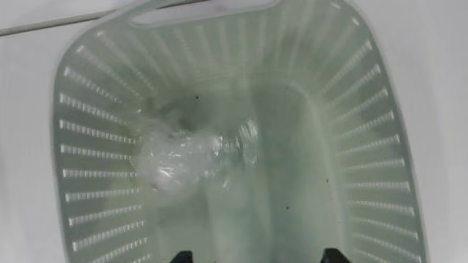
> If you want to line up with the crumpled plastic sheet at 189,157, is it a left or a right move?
left
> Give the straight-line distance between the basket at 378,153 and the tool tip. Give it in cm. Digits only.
12.0
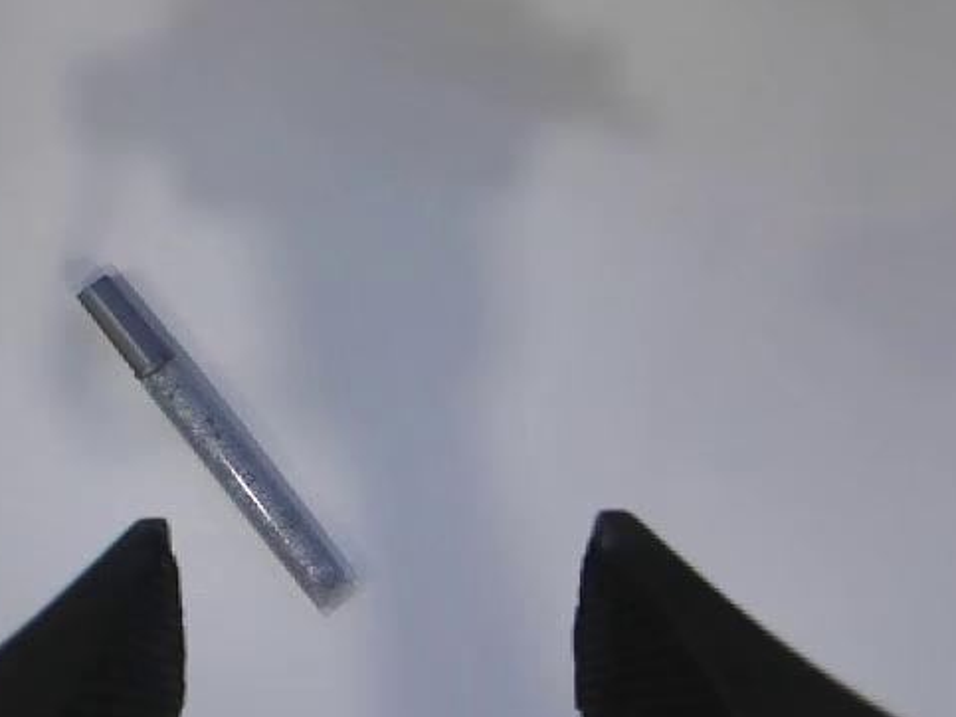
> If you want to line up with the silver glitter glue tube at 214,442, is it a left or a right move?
left
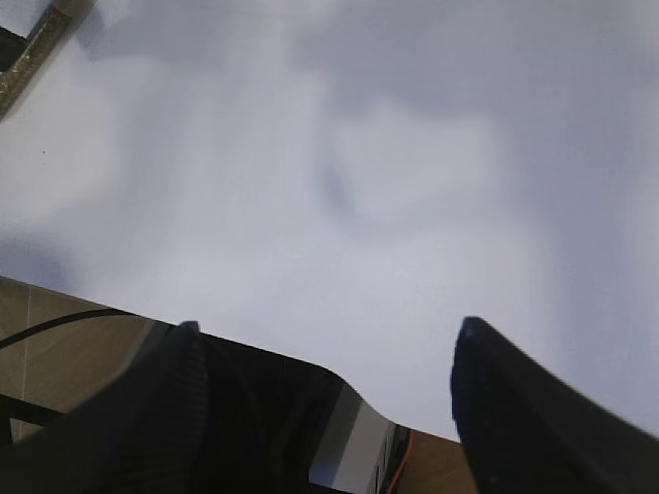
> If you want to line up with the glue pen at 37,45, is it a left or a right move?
left
